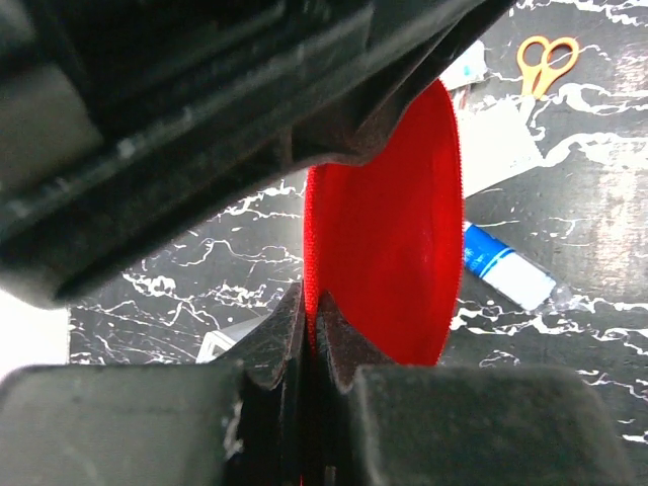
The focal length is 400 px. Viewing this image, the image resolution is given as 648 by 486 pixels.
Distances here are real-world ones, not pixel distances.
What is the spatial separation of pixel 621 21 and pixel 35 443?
403 mm

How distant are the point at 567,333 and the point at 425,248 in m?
0.217

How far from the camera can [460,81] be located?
0.326 m

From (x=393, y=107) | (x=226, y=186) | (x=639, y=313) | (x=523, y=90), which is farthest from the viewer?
(x=523, y=90)

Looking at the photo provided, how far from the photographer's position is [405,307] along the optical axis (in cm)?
16.5

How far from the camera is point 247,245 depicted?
43.6 centimetres

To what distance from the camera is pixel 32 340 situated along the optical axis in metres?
0.566

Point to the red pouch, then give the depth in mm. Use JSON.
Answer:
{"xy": [390, 233], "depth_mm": 164}

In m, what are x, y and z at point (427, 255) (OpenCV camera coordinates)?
(0.048, 0.004, 0.170)

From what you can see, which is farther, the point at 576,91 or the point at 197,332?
the point at 197,332

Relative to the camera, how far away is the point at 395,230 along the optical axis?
6.48 inches

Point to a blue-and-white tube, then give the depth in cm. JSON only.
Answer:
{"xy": [506, 265], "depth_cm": 29.8}

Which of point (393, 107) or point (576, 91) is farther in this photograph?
point (576, 91)

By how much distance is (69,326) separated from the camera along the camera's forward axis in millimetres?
573

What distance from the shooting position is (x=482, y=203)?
0.334 meters

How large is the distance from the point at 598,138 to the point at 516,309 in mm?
146

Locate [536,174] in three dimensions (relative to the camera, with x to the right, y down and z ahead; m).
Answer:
(0.177, -0.057, 0.317)

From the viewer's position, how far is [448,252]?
0.170 meters

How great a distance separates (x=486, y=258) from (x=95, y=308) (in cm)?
50.7
